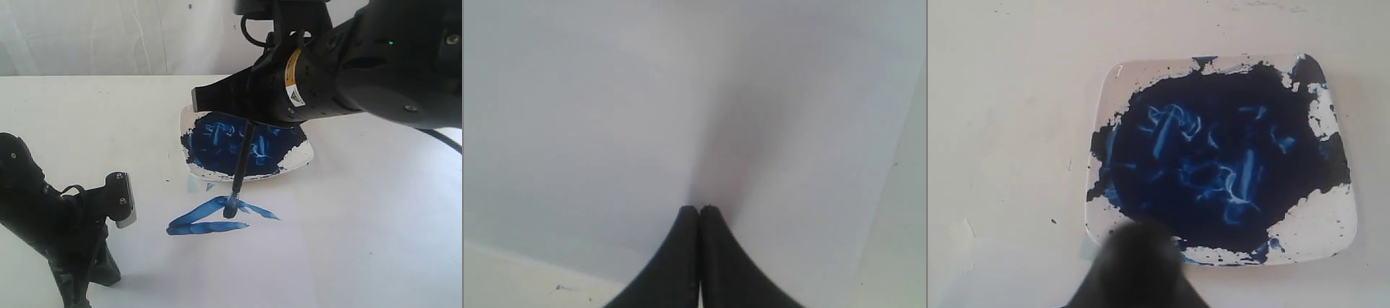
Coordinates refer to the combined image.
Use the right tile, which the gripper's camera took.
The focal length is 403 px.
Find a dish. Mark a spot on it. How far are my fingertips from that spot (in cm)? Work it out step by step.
Where the fingertips would meet: at (1131, 292), depth ≈ 12.0 cm
Dish: at (1337, 234), depth ≈ 34.0 cm
Forward = object depth - fingertip depth = 34.0 - 12.0 = 22.0 cm
Right of the fingertips ≈ 17.4 cm
Down from the fingertips ≈ 1.2 cm
Total distance = √(forward² + right² + down²) = √(22.0² + 17.4² + 1.2²) = 28.1 cm
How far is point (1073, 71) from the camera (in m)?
0.507
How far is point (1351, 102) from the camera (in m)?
0.430
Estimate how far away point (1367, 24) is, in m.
0.484
